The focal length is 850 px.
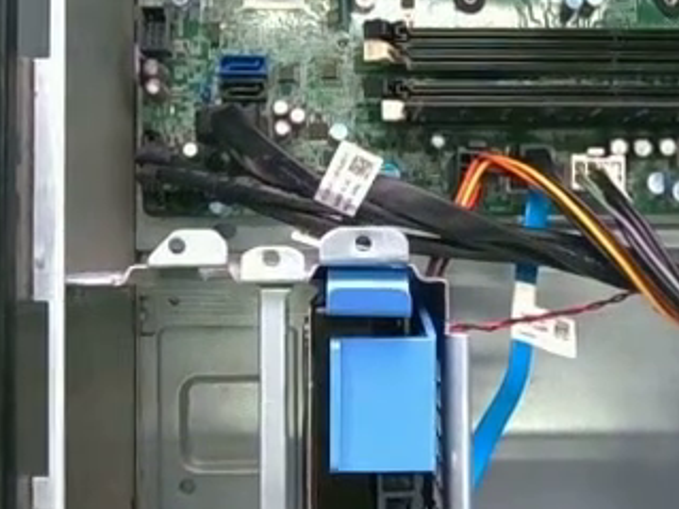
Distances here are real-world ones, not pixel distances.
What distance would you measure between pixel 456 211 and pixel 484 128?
7.0cm

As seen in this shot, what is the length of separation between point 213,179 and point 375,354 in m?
0.111

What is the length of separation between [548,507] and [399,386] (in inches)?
7.32

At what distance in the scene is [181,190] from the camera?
29.4cm

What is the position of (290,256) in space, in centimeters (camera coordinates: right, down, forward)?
(-0.9, 0.0, 16.5)

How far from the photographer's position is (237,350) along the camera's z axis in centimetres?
32.0

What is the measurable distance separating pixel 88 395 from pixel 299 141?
0.115 metres

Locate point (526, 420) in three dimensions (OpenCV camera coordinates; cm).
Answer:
(7.2, 6.4, 32.3)

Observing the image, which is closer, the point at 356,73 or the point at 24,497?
the point at 24,497

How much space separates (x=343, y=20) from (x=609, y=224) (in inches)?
4.76

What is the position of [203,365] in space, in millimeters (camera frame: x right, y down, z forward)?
(-51, 41, 320)

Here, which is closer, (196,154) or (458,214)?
(458,214)

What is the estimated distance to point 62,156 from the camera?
15.8cm

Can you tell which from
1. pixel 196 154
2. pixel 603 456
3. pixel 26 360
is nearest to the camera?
pixel 26 360

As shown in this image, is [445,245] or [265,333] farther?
[445,245]

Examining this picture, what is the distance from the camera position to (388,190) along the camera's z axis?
0.787ft

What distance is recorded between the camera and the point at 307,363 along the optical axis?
0.172 meters

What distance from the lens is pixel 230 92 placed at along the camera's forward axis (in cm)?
30.2

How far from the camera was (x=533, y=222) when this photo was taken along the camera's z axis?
0.878ft

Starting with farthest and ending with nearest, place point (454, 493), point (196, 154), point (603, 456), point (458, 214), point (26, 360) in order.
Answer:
point (603, 456)
point (196, 154)
point (458, 214)
point (454, 493)
point (26, 360)

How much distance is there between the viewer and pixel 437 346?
0.574 feet

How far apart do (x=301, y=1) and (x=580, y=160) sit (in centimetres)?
11.5

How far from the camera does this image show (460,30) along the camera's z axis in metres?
0.299
